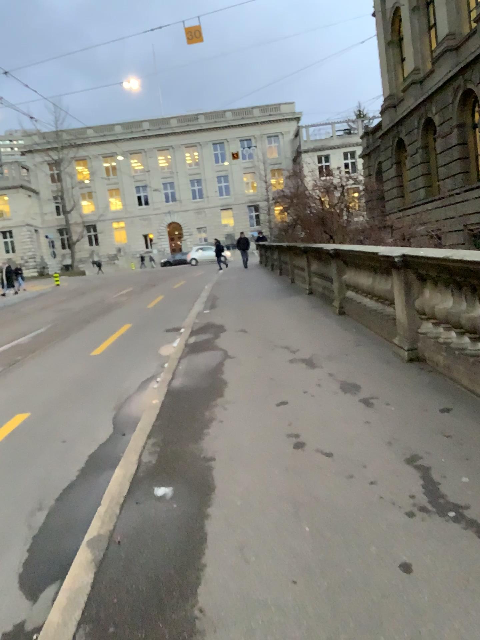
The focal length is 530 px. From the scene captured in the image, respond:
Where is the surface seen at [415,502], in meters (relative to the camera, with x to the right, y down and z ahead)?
(0.88, 0.95, 2.68)

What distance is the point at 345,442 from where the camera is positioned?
351 centimetres

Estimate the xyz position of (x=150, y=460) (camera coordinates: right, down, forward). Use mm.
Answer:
(-619, 1024, 3727)

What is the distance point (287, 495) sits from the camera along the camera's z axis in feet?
9.71

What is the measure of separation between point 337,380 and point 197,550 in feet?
8.52

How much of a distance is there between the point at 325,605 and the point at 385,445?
1.45m

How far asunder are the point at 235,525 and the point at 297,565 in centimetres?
48

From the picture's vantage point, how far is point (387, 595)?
2.09m

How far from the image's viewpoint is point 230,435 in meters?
3.96

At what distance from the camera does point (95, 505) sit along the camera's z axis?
11.0 feet

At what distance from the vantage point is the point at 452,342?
4.44 metres

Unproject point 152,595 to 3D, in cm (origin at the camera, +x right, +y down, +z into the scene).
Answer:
(-37, 122, 231)

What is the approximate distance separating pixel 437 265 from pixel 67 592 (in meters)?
3.75

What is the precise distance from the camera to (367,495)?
2824 mm

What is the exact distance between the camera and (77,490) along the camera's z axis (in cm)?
362

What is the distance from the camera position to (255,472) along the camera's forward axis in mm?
3291
